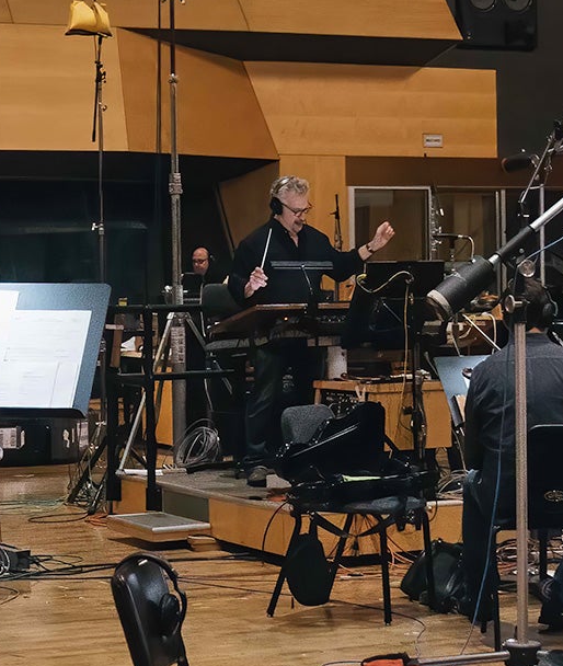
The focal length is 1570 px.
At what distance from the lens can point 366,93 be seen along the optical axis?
12.8 meters

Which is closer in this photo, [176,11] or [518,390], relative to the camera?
[518,390]

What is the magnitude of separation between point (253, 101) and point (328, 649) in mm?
7321

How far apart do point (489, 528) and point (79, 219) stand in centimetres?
715

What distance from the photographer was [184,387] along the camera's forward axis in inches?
388

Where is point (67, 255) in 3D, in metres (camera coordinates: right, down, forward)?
(-1.70, -0.61, 12.42)

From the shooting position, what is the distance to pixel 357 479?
20.2 feet

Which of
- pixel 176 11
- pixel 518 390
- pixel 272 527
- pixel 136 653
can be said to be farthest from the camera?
pixel 176 11

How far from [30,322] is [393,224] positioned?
7914 millimetres

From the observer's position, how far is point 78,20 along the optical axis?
984 cm

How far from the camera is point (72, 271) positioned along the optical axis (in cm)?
1238

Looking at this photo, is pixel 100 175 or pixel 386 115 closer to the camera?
pixel 100 175

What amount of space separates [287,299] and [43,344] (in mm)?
3251

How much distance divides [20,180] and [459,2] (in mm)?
3998

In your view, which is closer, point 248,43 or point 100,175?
point 100,175

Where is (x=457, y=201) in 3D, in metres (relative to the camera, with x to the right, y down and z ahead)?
(1.51, -1.13, 13.48)

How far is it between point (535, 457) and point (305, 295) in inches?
124

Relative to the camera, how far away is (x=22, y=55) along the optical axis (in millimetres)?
11462

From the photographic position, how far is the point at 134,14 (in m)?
11.9

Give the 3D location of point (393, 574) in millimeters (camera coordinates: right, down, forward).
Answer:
(513, 1104, 7271)

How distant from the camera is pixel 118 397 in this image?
9461 millimetres

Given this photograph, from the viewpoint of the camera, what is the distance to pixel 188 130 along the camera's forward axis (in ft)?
38.6

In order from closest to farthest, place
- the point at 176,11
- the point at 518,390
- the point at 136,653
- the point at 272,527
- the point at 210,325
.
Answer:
the point at 136,653, the point at 518,390, the point at 272,527, the point at 210,325, the point at 176,11
